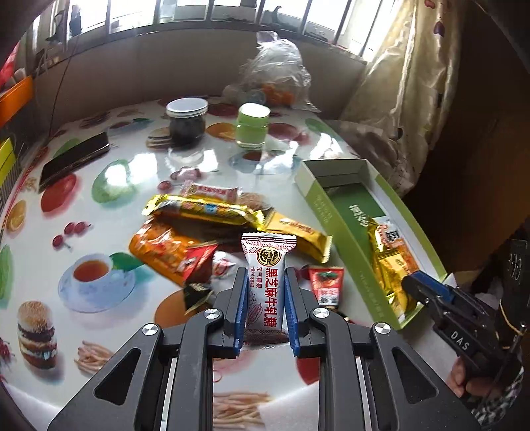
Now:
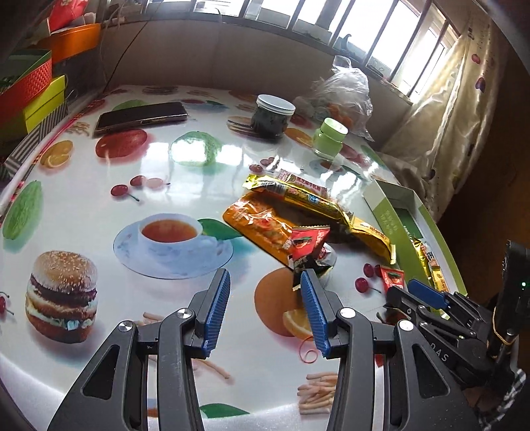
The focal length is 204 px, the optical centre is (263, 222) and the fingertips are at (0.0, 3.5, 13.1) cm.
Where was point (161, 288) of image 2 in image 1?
[89, 321]
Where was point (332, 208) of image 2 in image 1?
[234, 213]
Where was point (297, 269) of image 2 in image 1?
[184, 293]
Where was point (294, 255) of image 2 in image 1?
[184, 278]
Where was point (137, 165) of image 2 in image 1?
[69, 212]
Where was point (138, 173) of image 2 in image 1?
[69, 221]
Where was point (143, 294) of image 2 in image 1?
[80, 326]
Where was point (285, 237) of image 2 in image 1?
[180, 259]
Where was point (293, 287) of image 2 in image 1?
[186, 311]
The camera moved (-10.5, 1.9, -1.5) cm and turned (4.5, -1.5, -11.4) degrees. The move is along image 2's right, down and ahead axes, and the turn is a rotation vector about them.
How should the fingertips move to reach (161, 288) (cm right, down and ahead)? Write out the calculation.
In image 1: (89, 321)
Lens distortion: too large to triangulate
Depth by eye: about 14.0 cm
Right of the camera: about -8.0 cm
Down from the camera: about 5.2 cm
From the fingertips = (right, down, depth) - fingertips = (-8.0, 5.2, 14.0) - (0.0, 3.5, 13.1) = (-8.0, 1.7, 0.9) cm
Between the fingers? no
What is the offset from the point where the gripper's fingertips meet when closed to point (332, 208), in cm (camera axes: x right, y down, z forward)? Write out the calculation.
In image 1: (234, 213)
Lens distortion: small
With the camera's turn undone = (234, 213) rotated by (-4.5, 1.5, 11.4) degrees = (240, 224)
Disparity in x = 240 - 332 = -92 px
Pixels from centre = 240 - 263 = -23 px
Depth = (focal length * move right - pixels from centre * move ahead) / disparity = (204 * (-10.5) - (-23) * (-1.5)) / (-92) = (-2142 - 34.5) / (-92) = -2176.5 / (-92) = 23.7 cm
Right of the camera: about 8.4 cm
Down from the camera: about -1.7 cm
From the fingertips = (right, down, depth) - fingertips = (8.4, -1.7, 23.7) - (0.0, 3.5, 13.1) = (8.4, -5.2, 10.6) cm
Between the fingers? no
